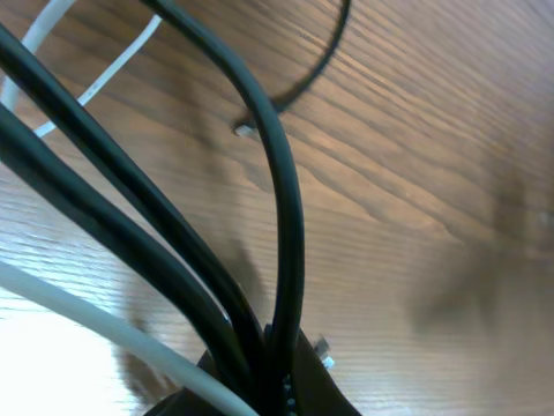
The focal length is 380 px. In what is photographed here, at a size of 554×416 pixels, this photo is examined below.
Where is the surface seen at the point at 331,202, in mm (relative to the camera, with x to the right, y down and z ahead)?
(35, -3, 240)

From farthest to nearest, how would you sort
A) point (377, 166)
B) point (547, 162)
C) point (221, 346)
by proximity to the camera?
point (547, 162) → point (377, 166) → point (221, 346)

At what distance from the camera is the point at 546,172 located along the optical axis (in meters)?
0.360

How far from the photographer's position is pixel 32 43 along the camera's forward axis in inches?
5.91

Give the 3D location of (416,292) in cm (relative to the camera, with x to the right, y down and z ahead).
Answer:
(10.8, 6.6, 29.6)

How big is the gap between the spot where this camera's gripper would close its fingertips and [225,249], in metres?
0.117

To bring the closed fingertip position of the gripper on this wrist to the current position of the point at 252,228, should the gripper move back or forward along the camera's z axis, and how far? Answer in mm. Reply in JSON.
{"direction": "forward", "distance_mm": 120}

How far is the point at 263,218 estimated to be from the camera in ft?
0.715

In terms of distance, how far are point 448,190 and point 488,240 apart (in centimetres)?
7.7

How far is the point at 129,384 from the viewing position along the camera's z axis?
19.5 centimetres

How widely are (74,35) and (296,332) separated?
15.6 centimetres

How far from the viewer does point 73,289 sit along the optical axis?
0.173 m

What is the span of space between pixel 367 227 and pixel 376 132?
6.4cm

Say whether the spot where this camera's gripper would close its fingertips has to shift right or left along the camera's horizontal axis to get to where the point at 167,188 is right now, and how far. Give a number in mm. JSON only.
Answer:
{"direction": "left", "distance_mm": 50}

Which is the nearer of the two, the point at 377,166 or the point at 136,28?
the point at 136,28

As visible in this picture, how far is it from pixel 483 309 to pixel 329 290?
182 millimetres

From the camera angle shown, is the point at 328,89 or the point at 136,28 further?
the point at 328,89

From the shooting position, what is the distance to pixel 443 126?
0.280 m

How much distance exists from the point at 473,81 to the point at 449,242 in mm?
125

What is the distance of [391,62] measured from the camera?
0.806 ft

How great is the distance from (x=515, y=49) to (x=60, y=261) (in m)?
0.357

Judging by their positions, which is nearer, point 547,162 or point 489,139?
point 489,139

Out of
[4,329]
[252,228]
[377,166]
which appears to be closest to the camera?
[4,329]

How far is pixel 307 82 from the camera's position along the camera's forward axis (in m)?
0.217

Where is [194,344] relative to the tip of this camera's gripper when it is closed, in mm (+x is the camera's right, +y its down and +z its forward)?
(-42, 43, 114)

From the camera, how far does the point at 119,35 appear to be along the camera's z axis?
6.53 inches

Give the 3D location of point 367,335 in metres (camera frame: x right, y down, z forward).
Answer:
(0.066, 0.094, 0.277)
